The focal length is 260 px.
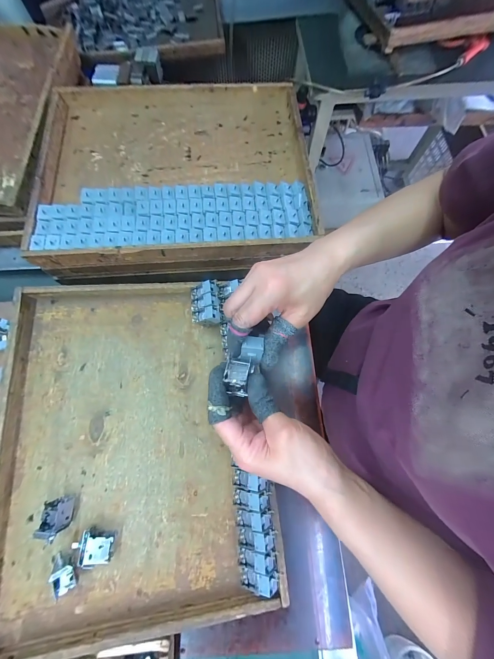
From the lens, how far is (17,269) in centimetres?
51.9

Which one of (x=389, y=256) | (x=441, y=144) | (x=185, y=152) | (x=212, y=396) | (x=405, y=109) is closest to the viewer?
(x=212, y=396)

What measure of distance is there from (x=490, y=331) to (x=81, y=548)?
0.52 metres

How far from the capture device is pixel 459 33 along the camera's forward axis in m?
0.62

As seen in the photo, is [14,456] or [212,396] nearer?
[212,396]

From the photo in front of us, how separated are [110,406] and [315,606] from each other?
432 mm

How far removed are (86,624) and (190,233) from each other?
1.874ft

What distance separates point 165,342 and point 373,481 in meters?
0.38

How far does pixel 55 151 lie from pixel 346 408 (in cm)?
69.8

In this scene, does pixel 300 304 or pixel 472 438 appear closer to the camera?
pixel 472 438

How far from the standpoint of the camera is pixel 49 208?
0.44 metres

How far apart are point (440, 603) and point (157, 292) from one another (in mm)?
510

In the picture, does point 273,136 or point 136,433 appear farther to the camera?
point 273,136

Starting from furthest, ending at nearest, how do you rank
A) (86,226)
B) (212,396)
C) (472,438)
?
1. (86,226)
2. (212,396)
3. (472,438)

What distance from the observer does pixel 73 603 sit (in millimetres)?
342

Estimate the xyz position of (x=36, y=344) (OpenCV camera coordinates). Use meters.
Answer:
(-0.352, 0.025, 0.432)

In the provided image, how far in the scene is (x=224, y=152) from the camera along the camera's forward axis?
520 mm

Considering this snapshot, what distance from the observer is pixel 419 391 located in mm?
220

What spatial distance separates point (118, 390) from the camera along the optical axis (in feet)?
1.41

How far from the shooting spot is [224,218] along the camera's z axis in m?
0.45

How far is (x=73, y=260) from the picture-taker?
427 mm

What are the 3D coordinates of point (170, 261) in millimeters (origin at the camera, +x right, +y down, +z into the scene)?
(-137, -121, 461)

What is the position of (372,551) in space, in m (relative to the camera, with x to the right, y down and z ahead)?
(0.109, 0.194, 0.226)
